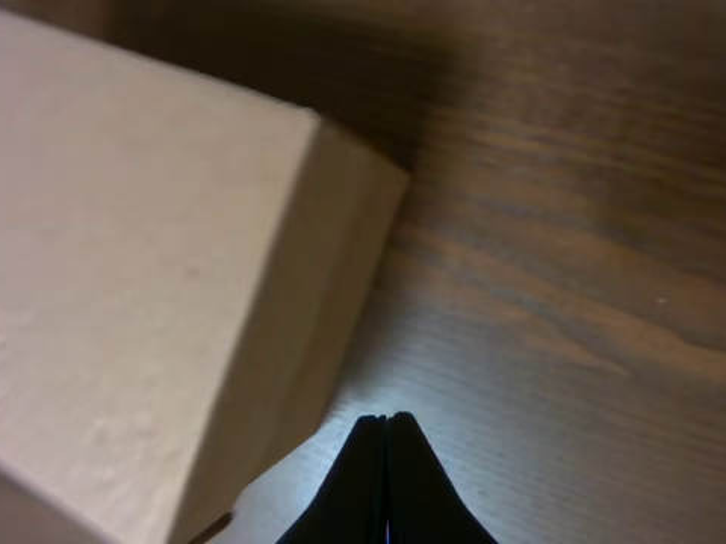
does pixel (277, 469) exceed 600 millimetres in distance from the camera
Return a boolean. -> False
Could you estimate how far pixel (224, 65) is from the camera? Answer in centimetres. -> 26 centimetres.
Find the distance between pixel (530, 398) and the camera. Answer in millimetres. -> 205 millimetres.
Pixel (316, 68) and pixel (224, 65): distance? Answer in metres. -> 0.05 metres.
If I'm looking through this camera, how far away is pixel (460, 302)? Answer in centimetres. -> 21 centimetres.
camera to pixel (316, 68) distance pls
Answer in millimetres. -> 237 millimetres.
